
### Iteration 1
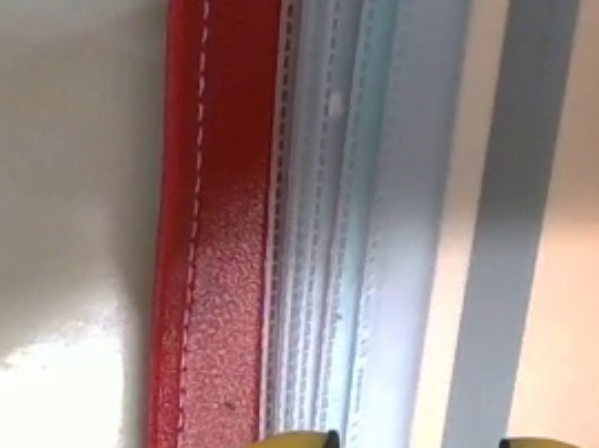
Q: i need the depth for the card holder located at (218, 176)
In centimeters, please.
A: 10.9

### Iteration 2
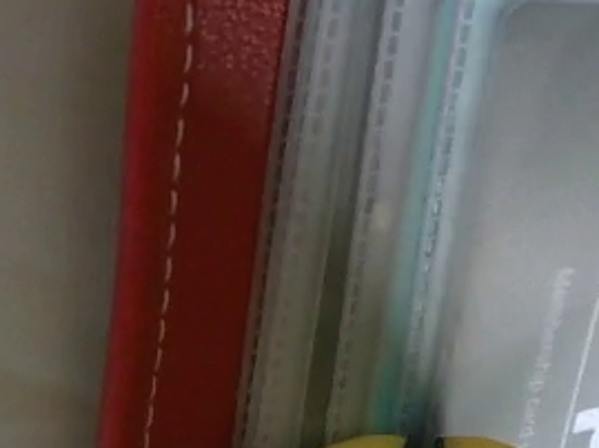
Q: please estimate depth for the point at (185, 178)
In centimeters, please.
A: 7.2
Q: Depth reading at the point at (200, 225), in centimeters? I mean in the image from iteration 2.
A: 7.4
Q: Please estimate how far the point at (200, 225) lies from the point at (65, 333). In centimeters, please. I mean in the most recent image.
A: 1.7
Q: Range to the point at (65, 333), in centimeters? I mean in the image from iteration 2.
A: 8.2
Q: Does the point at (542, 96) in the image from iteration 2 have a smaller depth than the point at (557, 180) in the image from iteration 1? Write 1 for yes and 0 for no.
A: 1
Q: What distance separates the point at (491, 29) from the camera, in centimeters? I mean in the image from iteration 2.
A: 7.3
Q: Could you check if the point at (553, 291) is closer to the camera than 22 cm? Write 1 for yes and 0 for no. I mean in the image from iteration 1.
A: 1
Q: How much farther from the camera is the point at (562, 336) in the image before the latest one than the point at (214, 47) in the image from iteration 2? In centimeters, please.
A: 6.8
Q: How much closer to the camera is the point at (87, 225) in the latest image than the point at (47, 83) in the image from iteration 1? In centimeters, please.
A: 2.4
